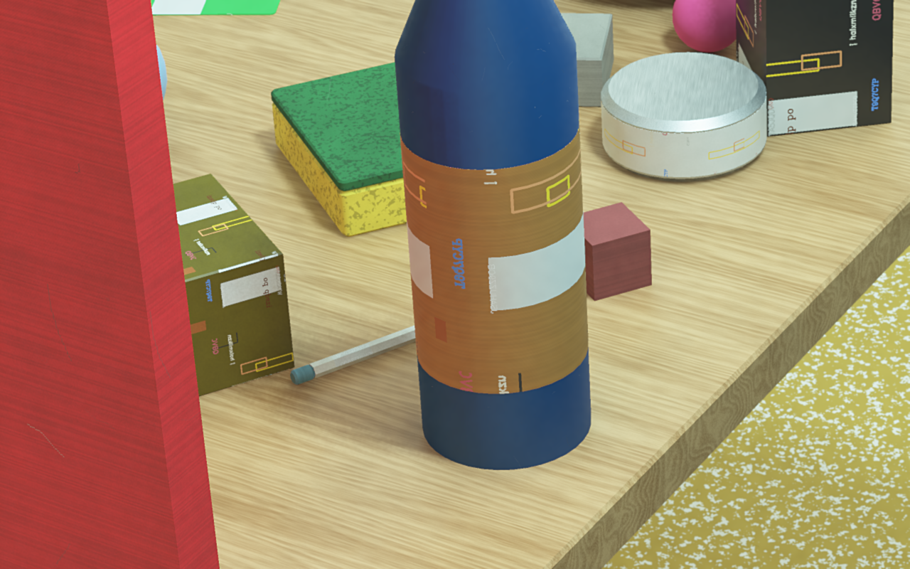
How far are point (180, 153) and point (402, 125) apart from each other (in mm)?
351

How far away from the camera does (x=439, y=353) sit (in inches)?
50.79

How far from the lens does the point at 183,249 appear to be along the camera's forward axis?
4.478 feet

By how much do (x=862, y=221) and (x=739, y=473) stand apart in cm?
92.0

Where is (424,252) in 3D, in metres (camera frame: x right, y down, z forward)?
(-0.013, -0.014, 1.268)

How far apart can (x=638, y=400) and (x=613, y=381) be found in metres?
0.020

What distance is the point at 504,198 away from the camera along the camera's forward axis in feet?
4.062

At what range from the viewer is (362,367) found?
1387mm

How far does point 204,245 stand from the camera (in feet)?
4.485

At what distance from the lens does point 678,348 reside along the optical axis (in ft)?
4.545

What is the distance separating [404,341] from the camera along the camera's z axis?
139.7cm

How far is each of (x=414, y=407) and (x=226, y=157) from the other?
0.882 ft

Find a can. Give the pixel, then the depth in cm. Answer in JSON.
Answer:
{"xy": [684, 117], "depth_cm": 150.6}

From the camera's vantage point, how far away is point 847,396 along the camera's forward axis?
8.082 feet

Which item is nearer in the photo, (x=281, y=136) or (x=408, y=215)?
(x=408, y=215)

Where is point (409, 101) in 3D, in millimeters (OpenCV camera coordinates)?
(-19, -76, 1235)

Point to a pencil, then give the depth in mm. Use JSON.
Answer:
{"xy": [352, 355], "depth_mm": 1385}

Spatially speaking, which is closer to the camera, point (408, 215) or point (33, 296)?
point (33, 296)

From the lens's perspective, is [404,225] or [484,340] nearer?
[484,340]
